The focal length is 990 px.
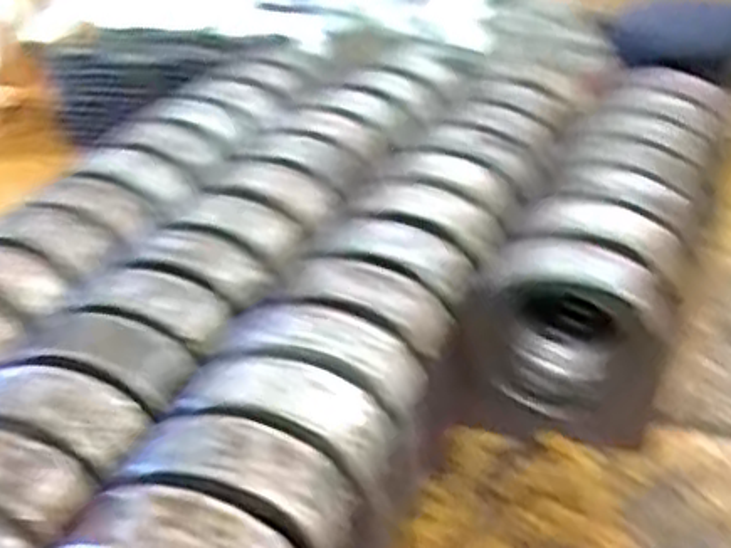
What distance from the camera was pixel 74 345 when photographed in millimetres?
1062

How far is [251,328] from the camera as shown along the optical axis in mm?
1089

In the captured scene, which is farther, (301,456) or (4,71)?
(4,71)

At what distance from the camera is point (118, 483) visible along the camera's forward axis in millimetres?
884

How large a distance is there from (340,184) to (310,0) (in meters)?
1.048

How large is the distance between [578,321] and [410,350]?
13.50 inches

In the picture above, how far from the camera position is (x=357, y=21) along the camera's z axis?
203.9cm

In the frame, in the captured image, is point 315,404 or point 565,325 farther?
point 565,325

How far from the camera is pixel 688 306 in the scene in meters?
1.364

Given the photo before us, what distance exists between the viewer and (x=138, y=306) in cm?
108.8

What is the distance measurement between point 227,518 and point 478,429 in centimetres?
43.3

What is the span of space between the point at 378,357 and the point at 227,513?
265 mm

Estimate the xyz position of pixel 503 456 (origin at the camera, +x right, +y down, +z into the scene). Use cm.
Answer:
(16.4, 21.7, 118.2)

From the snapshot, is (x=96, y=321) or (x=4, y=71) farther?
(x=4, y=71)

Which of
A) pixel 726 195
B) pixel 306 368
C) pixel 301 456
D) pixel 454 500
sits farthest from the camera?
pixel 726 195

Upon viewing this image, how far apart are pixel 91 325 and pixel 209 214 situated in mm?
274

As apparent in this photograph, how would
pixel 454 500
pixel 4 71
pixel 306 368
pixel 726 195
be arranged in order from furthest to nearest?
pixel 4 71 > pixel 726 195 > pixel 454 500 > pixel 306 368

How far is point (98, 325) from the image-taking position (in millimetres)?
1073

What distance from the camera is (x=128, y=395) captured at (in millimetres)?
1012

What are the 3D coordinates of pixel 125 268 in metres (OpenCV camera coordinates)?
(-0.287, -0.007, 1.181)

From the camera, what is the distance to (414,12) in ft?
7.509

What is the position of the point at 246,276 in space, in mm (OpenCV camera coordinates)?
(-145, 3, 1201)

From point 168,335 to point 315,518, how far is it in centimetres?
30.8
